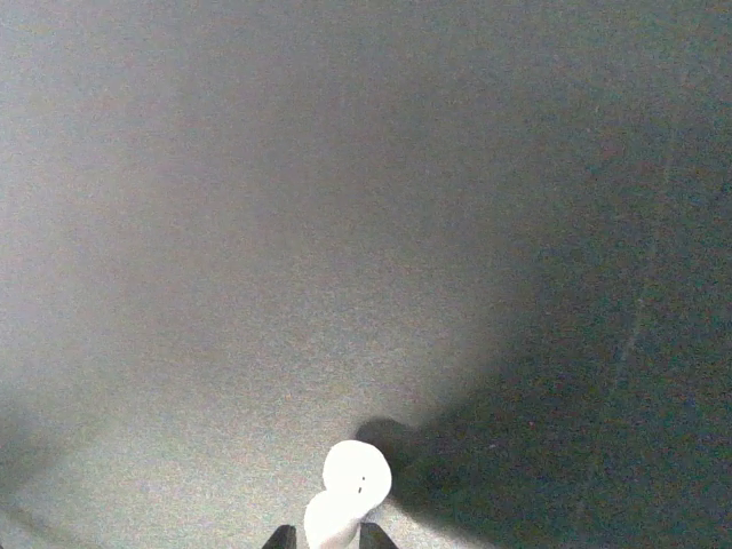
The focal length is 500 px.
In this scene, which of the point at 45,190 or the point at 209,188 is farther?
the point at 45,190

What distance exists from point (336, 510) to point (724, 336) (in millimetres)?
81

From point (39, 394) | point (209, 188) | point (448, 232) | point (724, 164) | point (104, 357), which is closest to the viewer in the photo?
point (724, 164)

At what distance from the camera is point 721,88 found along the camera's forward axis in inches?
3.59

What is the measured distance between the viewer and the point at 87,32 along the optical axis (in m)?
0.18

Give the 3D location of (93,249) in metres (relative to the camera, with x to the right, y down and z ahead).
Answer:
(-0.104, -0.009, 0.178)

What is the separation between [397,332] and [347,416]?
0.03 metres

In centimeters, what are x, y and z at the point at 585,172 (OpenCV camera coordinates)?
(4.2, -2.0, 10.1)

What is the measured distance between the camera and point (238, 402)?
0.473 feet

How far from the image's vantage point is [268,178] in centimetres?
13.8

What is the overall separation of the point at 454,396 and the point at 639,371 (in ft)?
0.12

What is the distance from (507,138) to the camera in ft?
0.35

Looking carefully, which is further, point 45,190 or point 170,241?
point 45,190

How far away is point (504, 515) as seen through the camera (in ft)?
0.35

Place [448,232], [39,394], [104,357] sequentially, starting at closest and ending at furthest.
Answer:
[448,232] < [104,357] < [39,394]

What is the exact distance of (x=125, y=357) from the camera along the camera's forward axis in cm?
16.9

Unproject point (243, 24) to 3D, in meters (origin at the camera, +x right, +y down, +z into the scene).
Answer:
(-0.036, -0.073, 0.142)

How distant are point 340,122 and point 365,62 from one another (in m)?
0.02

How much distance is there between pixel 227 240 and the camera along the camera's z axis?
14.6 cm

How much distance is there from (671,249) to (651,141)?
0.066ft

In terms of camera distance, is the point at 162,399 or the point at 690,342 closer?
the point at 690,342

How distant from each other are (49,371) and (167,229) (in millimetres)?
93

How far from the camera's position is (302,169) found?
0.13m
